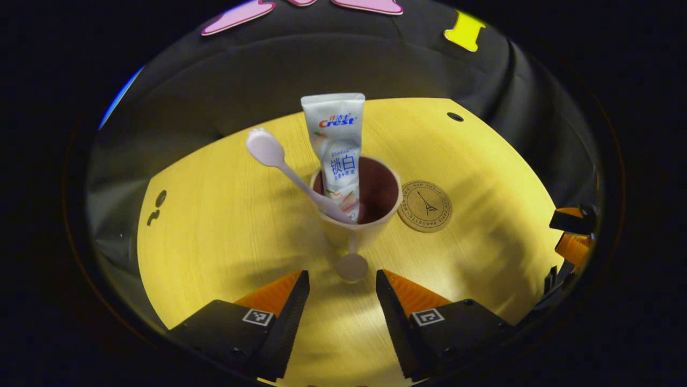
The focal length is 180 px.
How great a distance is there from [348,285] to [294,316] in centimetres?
10.4

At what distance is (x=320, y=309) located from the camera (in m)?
0.155

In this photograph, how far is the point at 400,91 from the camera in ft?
1.232

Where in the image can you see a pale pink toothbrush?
(284, 169)

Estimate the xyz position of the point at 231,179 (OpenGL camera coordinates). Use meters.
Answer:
(-0.200, 0.036, -0.261)

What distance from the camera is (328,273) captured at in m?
0.181

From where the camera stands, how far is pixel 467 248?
185 millimetres

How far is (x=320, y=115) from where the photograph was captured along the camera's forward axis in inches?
3.93

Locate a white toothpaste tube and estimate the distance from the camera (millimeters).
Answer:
[337,153], 123 millimeters

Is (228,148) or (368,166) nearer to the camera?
(368,166)

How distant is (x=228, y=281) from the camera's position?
16.6 cm

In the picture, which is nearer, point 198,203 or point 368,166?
point 368,166

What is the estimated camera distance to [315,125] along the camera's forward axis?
10.4cm

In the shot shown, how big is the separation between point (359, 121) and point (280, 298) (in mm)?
149

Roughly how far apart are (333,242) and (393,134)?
0.845ft

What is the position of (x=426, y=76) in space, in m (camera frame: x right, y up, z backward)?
(0.231, 0.377, -0.319)

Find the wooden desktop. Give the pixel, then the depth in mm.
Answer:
[225, 226], 212 mm

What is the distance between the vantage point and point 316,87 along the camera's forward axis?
300 mm

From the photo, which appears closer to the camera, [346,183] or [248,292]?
[346,183]

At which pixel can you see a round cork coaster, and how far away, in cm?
(424,206), 22.3 cm

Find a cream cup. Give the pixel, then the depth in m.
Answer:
(357,228), 0.114 m

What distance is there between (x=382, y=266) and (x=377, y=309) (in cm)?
6.2
